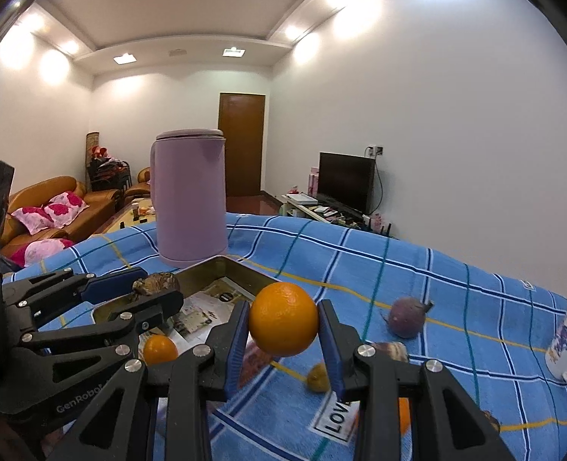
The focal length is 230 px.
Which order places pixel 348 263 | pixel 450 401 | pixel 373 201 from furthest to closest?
pixel 373 201 → pixel 348 263 → pixel 450 401

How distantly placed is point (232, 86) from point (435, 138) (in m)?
3.865

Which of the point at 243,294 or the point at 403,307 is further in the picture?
the point at 243,294

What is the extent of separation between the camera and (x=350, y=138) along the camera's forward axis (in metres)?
2.016

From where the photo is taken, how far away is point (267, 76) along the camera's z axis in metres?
3.881

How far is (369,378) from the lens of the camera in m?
0.060

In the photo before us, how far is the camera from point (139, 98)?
3.167 m

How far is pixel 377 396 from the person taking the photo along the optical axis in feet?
0.167

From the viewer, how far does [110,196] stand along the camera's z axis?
2582mm

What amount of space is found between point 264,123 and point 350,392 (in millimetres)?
4664

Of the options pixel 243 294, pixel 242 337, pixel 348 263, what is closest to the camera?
pixel 242 337

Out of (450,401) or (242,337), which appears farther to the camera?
(242,337)

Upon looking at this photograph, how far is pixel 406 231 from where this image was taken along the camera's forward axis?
149.2 cm

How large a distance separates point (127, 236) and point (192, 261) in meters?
0.172

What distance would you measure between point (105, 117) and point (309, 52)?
367.3 cm

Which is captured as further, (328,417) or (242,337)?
(328,417)

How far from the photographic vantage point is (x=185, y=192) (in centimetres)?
33.7

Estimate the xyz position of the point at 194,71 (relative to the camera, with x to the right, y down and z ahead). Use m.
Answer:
(-1.649, -3.024, 3.380)

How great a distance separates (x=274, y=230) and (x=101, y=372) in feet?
1.282

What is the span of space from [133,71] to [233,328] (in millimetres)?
5017

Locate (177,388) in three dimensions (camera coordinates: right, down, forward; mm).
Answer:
(-33, 48, 54)

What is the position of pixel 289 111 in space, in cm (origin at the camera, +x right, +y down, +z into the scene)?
(9.5, -181.7, 321.5)

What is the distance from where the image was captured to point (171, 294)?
0.441 feet
